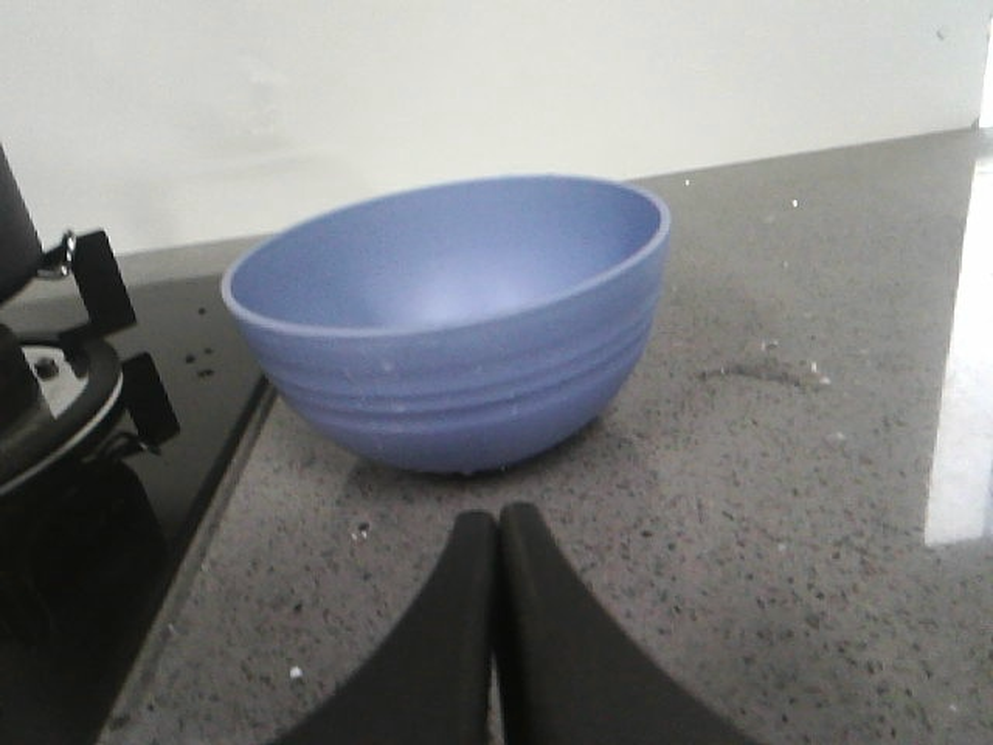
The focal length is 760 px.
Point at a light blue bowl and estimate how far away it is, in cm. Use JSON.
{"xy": [450, 326], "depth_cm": 20.0}
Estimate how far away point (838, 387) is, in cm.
27.8
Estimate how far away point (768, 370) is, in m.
0.294
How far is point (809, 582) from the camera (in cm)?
19.9
